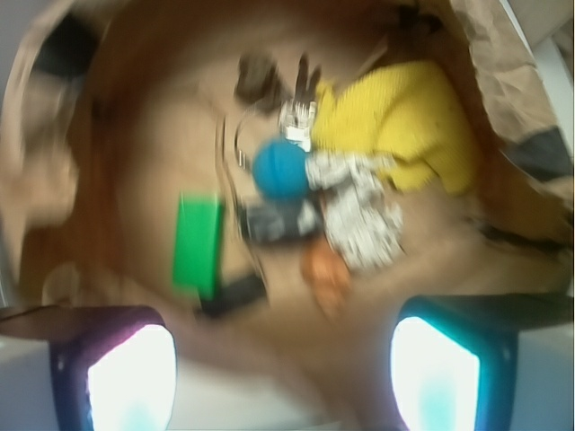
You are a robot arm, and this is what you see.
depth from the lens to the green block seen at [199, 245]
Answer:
From the viewpoint of this photo, the green block seen at [199, 245] is 20.5 centimeters away.
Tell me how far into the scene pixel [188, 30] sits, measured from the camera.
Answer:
Pixel [188, 30] appears at a camera distance of 20.5 centimeters.
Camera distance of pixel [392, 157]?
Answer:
From the viewpoint of this photo, pixel [392, 157] is 19.0 centimeters away.
